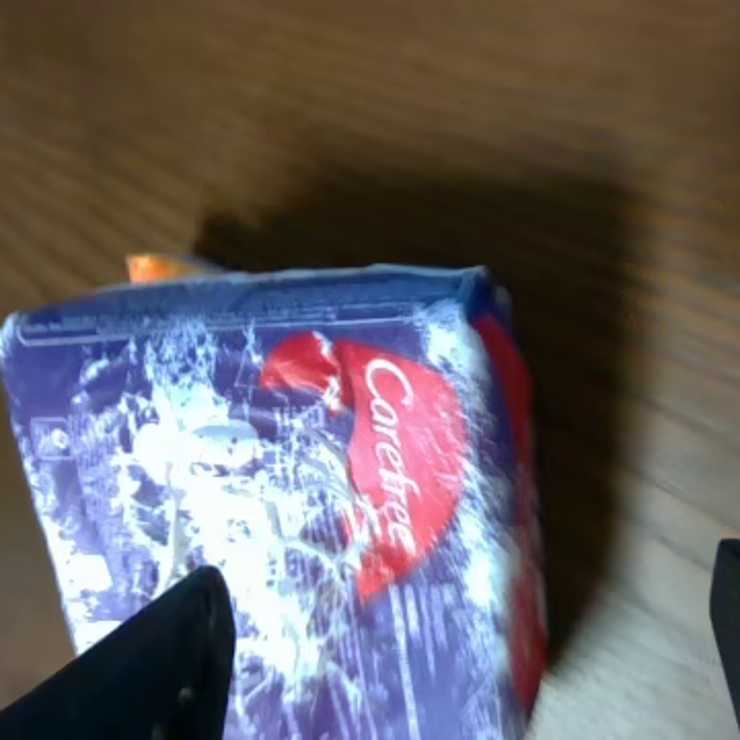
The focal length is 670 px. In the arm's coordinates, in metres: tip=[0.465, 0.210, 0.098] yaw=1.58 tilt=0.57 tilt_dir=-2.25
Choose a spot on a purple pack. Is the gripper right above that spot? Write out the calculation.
Purple pack: at (274, 422)
Spot straight below the gripper: (609, 472)
Gap right in the picture ≈ -0.054 m
Gap up in the picture ≈ 0.019 m
Picture right, in the arm's axes = (cos(yaw), sin(yaw)) = (cos(1.58), sin(1.58)) = (-0.009, 1.000)
Picture up, in the arm's axes = (-sin(yaw), cos(yaw)) = (-1.000, -0.009)
Move = gap right · picture right + gap up · picture up = -0.054 · (-0.009, 1.000) + 0.019 · (-1.000, -0.009) = (-0.019, -0.054) m
New position = tip + move = (0.465, 0.210) + (-0.019, -0.054) = (0.446, 0.156) m
Distance to move = √((-0.019)² + (-0.054)²) = 0.057 m
Lined up (within 0.02 m)? 0.057 ≥ 0.02, so no
